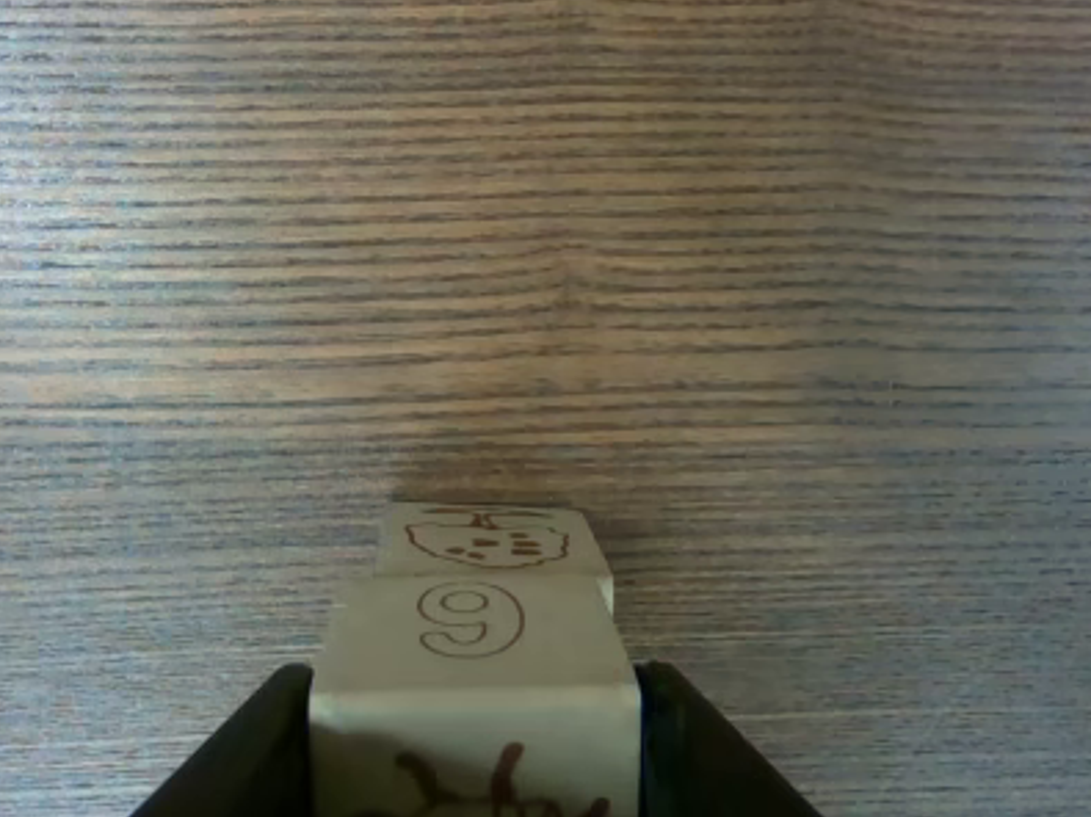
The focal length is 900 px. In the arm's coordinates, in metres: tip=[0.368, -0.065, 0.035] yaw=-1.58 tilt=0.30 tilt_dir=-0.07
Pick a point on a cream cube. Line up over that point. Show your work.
Cream cube: pixel (476, 721)
Going straight down, the gripper lands at: (473, 711)
Gap right in the picture ≈ 0.000 m
Gap up in the picture ≈ 0.007 m
Picture right, in the arm's axes = (cos(yaw), sin(yaw)) = (cos(-1.58), sin(-1.58)) = (-0.009, -1.000)
Picture up, in the arm's axes = (-sin(yaw), cos(yaw)) = (1.000, -0.009)
Move = gap right · picture right + gap up · picture up = 0.000 · (-0.009, -1.000) + 0.007 · (1.000, -0.009) = (0.007, 0.000) m
Goal = tip + move = (0.368, -0.065) + (0.007, 0.000) = (0.375, -0.065) m
Distance to move = √(0.007² + 0.000²) = 0.007 m
Lined up already (within 0.02 m)? 0.007 < 0.02, so yes
